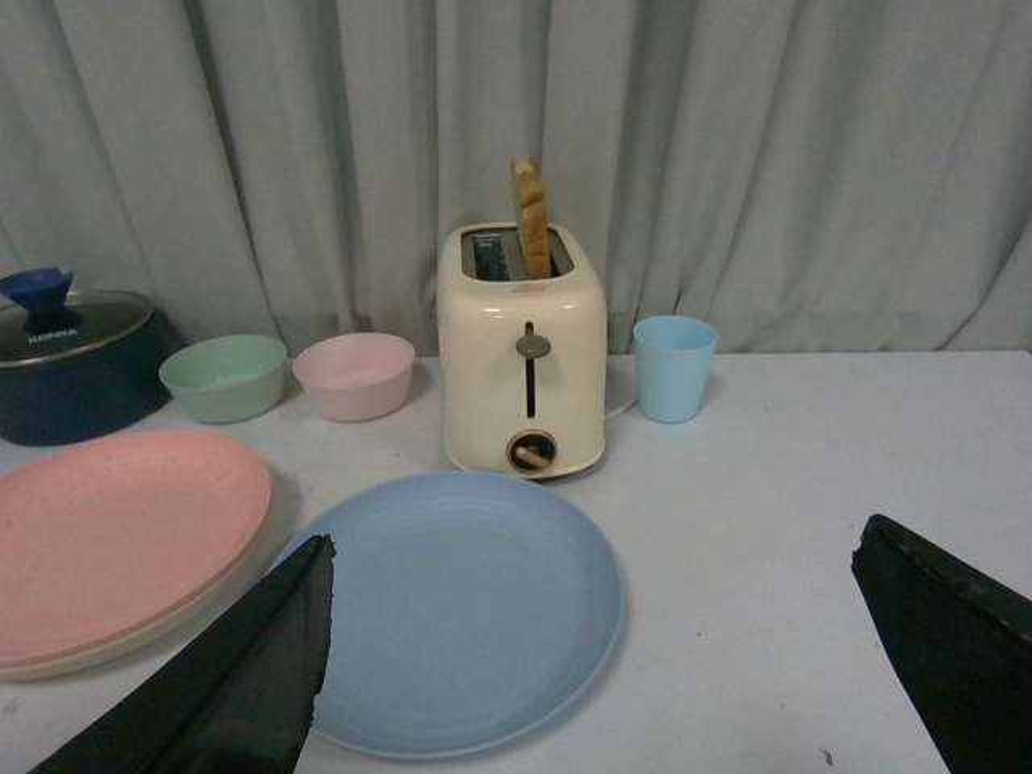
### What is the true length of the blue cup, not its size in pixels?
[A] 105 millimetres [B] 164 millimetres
[A]

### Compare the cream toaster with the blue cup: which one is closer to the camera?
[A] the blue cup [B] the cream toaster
[B]

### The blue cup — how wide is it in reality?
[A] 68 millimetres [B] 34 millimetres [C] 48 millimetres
[A]

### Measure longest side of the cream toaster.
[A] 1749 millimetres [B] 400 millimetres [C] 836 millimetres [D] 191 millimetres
[D]

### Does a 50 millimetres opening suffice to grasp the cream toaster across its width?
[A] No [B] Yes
[A]

